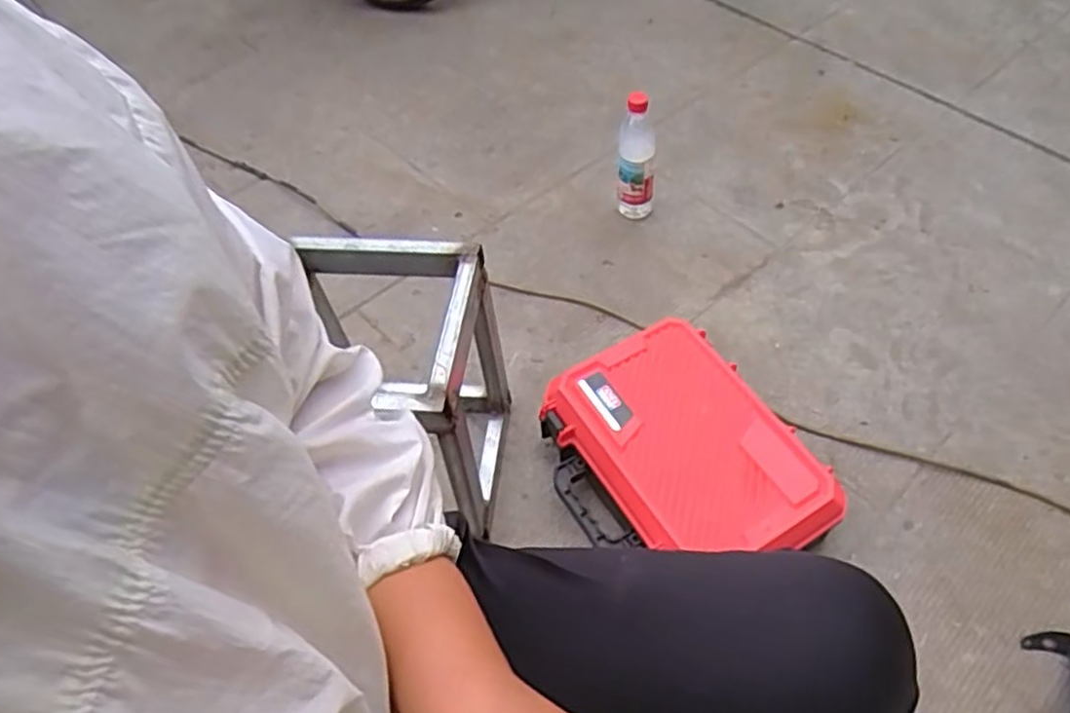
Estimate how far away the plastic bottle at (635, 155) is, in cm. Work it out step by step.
Endpoints: (637, 90), (634, 220)
Real span ≈ 23.8 cm
Span in pixels = √((637 - 634)² + (220 - 90)²) = 130 px
Focal length ≈ 720 px
Distance = focal length × real span / span in pixels = 720 × 23.8 / 130 = 131.8 cm
